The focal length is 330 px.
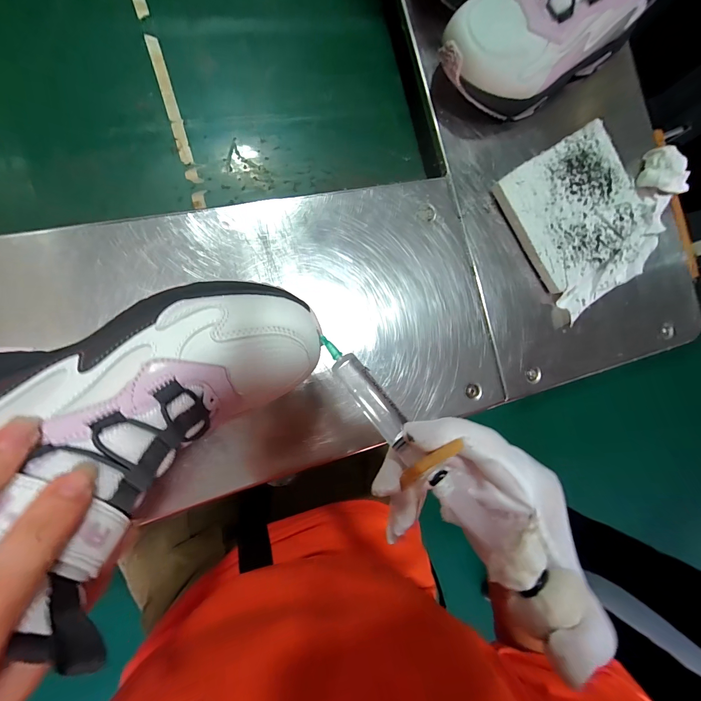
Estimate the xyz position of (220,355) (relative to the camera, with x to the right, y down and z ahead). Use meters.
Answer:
(-0.070, 0.002, 0.178)

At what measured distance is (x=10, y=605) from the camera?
0.100m

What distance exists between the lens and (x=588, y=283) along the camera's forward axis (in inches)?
13.67

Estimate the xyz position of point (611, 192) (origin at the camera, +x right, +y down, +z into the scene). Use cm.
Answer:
(28.5, -17.3, 35.5)

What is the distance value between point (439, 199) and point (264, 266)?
18.5cm

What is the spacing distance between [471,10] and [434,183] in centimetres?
13.6

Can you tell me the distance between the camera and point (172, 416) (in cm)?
16.8

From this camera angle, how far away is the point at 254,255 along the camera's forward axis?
286 mm

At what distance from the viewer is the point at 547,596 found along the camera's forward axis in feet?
0.444

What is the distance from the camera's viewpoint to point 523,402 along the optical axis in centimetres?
103.5

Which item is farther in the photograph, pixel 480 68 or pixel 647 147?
pixel 647 147

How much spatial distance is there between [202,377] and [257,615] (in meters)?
0.169

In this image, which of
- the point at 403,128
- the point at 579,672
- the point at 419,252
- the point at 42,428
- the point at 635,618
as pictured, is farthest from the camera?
the point at 635,618

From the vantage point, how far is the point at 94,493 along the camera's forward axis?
13.8 centimetres

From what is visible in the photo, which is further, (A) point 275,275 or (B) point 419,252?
(B) point 419,252

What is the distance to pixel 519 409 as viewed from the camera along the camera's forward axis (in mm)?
1065

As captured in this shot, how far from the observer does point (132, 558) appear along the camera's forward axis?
16.57 inches

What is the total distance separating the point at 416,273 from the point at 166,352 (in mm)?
228

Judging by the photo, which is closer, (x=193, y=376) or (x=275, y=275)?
(x=193, y=376)

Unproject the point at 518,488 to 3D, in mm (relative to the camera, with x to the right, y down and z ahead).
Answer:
(86, 70, 169)

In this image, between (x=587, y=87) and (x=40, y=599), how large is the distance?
63.2 cm

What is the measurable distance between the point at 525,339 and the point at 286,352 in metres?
0.264

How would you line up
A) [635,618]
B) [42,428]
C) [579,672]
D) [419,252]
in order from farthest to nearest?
[635,618]
[419,252]
[42,428]
[579,672]
